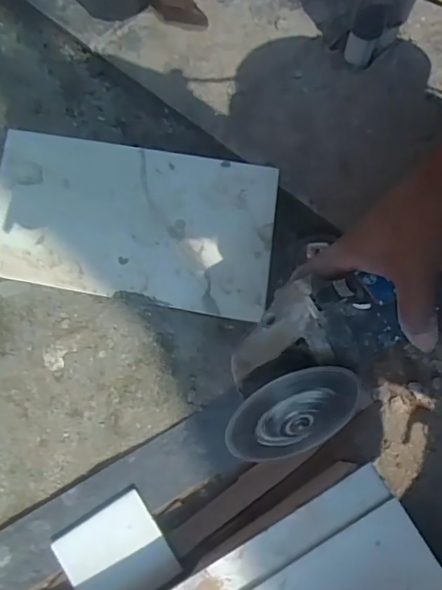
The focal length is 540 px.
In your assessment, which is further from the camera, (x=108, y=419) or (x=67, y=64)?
(x=67, y=64)

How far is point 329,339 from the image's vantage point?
34.2cm

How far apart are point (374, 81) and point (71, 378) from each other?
19.06 inches

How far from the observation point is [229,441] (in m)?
0.348

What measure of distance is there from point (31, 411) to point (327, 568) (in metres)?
0.319

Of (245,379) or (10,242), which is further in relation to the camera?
(10,242)

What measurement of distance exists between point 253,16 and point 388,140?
248mm

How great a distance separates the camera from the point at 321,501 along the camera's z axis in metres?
0.430

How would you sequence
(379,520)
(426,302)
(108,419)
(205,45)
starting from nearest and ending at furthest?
(426,302) → (379,520) → (108,419) → (205,45)

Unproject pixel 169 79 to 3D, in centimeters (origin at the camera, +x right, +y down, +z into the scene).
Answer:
(-6.2, -25.6, 65.5)

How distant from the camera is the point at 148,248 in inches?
21.90

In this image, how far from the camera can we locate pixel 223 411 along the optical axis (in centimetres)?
51.5

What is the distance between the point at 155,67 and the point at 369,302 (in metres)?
0.454

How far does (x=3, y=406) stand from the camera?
54.4 cm

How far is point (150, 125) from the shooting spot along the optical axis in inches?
25.97

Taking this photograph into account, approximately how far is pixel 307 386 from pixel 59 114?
0.478m

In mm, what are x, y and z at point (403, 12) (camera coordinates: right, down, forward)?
(210, -323, 623)

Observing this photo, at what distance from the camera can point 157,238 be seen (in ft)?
1.838

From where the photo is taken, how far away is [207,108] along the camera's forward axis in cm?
63.3

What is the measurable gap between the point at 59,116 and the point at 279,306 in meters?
0.420

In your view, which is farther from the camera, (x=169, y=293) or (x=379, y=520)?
(x=169, y=293)

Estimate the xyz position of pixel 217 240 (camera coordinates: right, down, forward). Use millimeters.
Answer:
(-4, -56, 564)

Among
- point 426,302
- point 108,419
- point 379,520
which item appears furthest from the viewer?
point 108,419
